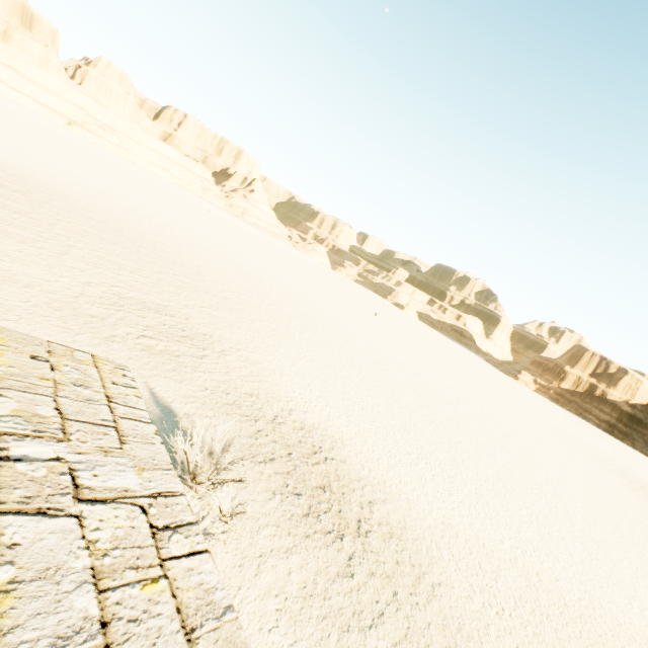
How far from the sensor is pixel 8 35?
221 feet

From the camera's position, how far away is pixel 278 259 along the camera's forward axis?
51938 mm

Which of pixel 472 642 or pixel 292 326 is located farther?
pixel 292 326

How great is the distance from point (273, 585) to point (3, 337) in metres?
5.42

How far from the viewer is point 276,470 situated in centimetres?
779

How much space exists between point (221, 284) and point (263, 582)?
1757 centimetres

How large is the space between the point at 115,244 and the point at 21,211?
3686 mm

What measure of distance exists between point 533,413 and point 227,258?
41.7 m

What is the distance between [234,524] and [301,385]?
23.4ft

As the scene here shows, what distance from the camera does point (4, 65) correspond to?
60.6 meters

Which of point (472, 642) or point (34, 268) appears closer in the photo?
point (472, 642)

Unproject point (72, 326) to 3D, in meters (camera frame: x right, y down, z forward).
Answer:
(-6.79, 0.07, 8.74)

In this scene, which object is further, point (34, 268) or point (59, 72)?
point (59, 72)

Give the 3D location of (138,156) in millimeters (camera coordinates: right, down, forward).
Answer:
(-45194, -40761, 78812)

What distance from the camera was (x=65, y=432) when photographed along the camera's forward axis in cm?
180

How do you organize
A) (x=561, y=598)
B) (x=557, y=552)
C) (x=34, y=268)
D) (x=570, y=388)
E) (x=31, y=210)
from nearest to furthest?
(x=561, y=598), (x=34, y=268), (x=557, y=552), (x=31, y=210), (x=570, y=388)

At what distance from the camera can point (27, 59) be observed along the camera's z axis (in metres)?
64.4

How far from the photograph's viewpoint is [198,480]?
21.0ft

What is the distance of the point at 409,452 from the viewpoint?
1249 cm

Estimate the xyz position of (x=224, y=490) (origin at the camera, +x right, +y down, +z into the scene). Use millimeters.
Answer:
(-1847, 3084, 6000)

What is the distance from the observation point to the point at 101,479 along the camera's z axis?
5.62ft

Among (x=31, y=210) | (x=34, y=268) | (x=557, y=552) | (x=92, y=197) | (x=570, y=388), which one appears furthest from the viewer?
(x=570, y=388)

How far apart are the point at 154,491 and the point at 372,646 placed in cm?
567
